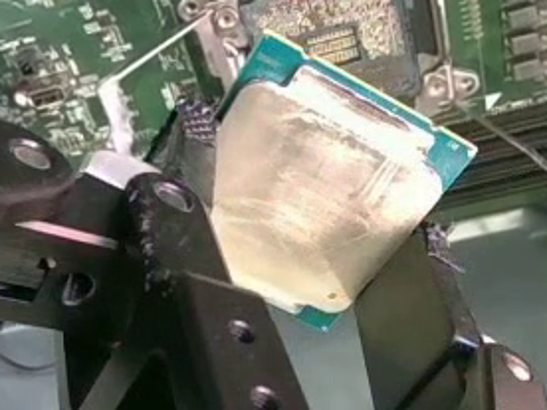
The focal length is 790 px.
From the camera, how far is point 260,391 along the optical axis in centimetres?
7.8

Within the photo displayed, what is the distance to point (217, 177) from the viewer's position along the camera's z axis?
147 mm

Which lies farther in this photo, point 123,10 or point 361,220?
point 123,10

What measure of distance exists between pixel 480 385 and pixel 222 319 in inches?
1.68

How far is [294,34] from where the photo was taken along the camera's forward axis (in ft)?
0.968

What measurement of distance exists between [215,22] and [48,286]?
195 millimetres

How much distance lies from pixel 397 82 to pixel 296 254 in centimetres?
16.7

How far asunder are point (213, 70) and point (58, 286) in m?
0.192

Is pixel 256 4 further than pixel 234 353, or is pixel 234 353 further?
pixel 256 4

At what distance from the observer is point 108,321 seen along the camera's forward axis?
0.367 feet

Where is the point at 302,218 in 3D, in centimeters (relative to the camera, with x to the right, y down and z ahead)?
(0.5, 0.3, 15.0)

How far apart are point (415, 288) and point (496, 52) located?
0.621ft

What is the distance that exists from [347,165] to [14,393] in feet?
0.775

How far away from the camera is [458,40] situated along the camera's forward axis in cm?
30.0

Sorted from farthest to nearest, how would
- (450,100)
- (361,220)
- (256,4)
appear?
(450,100)
(256,4)
(361,220)

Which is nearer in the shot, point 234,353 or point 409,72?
point 234,353

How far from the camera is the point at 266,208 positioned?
150 mm

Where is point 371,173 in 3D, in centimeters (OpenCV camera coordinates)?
(1.7, -0.6, 14.3)

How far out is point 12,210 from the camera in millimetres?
97

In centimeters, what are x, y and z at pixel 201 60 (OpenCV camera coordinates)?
(-2.8, -5.5, 30.3)

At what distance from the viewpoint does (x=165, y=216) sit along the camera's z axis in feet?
0.354

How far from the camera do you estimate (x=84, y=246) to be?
0.108 m

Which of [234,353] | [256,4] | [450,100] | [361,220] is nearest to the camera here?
[234,353]
